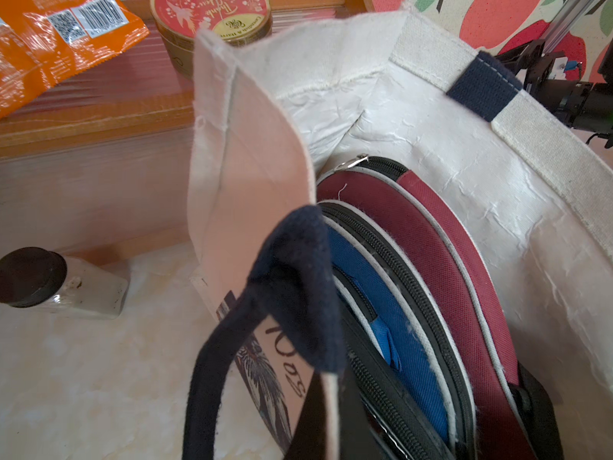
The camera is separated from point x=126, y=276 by 32.0 centimetres.
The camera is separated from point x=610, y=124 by 26.4 centimetres.
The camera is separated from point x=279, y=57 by 10.3 centimetres.
